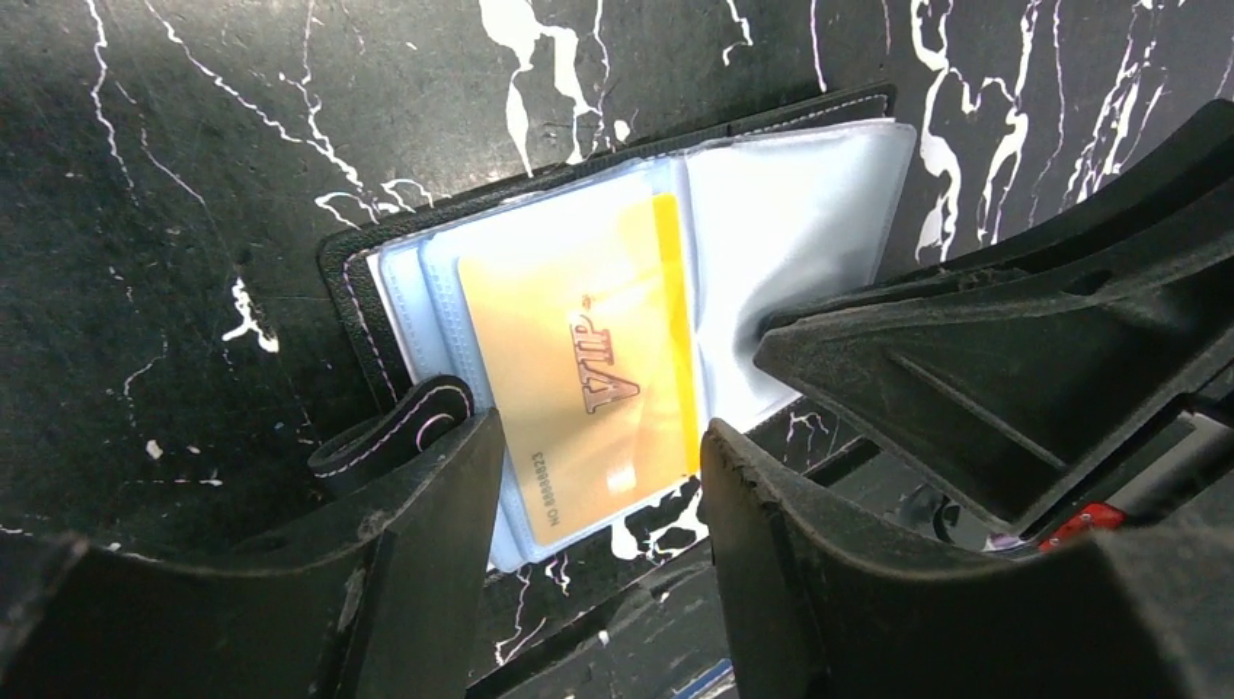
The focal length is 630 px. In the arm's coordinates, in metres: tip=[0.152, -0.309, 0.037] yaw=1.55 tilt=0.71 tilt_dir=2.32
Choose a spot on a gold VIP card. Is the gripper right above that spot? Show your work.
Gold VIP card: at (579, 321)
Where the gripper would land: (569, 408)
Offset right in the image ≈ 0.004 m
Offset up in the image ≈ 0.022 m
Image right, in the arm's axes = (cos(yaw), sin(yaw)) = (cos(1.55), sin(1.55)) = (0.021, 1.000)
Image up, in the arm's axes = (-sin(yaw), cos(yaw)) = (-1.000, 0.021)
Move = offset right * image right + offset up * image up = 0.004 * (0.021, 1.000) + 0.022 * (-1.000, 0.021) = (-0.022, 0.004) m
Goal = tip + move = (0.152, -0.309) + (-0.022, 0.004) = (0.130, -0.305) m
Length of the move = sqrt((-0.022)^2 + 0.004^2) = 0.022 m
Lined up (within 0.02 m)? 0.022 >= 0.02, so no
